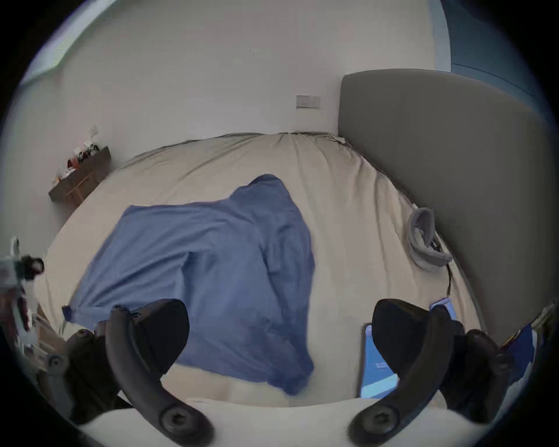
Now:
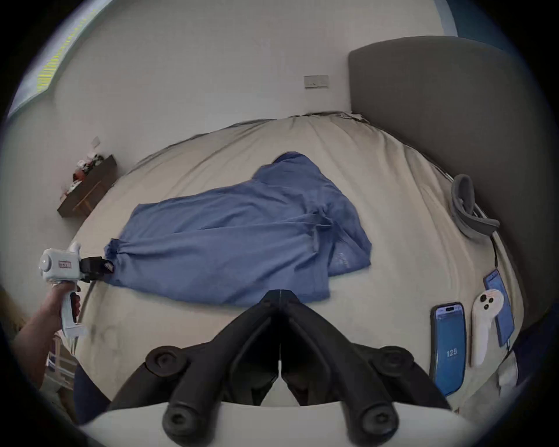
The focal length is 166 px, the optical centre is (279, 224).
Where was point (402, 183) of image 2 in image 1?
[362, 212]
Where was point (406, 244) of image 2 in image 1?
[349, 269]
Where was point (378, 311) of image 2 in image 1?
[311, 319]
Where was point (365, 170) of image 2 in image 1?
[330, 198]
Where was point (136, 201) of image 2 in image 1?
[127, 201]
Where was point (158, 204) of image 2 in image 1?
[147, 208]
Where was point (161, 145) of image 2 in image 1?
[154, 145]
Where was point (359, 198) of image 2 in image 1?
[317, 225]
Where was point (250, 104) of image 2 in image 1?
[243, 117]
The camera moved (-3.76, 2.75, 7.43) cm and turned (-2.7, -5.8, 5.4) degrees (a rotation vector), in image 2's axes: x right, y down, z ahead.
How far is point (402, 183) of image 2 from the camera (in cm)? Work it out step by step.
In image 1: (362, 212)
Lens distortion: too large to triangulate
Estimated depth ≈ 35.3 cm
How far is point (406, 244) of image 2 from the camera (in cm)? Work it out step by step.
In image 1: (349, 269)
Lens distortion: too large to triangulate
Estimated depth ≈ 23.7 cm
